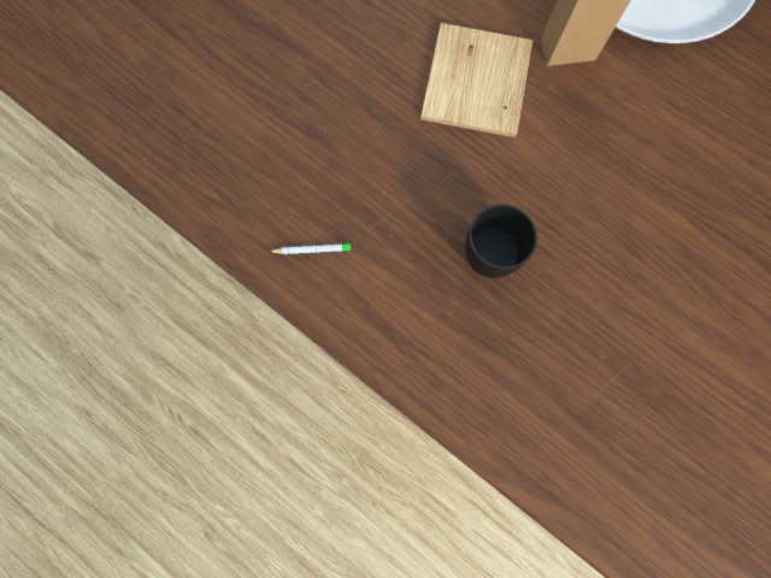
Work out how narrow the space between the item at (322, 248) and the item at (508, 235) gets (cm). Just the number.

12

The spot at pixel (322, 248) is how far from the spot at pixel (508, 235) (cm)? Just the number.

21

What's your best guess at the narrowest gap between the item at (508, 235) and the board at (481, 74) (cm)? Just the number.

11

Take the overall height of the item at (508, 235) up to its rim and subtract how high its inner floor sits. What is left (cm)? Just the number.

6

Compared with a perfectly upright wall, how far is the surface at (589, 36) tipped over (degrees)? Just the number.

0

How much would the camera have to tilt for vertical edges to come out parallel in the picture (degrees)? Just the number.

77

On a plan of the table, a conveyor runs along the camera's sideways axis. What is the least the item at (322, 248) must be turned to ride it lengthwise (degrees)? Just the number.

3

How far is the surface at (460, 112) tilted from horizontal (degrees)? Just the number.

0

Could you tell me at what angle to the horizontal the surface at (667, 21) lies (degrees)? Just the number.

0

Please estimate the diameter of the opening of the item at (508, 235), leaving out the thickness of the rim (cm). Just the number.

6

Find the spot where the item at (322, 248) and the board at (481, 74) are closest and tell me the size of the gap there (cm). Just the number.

17

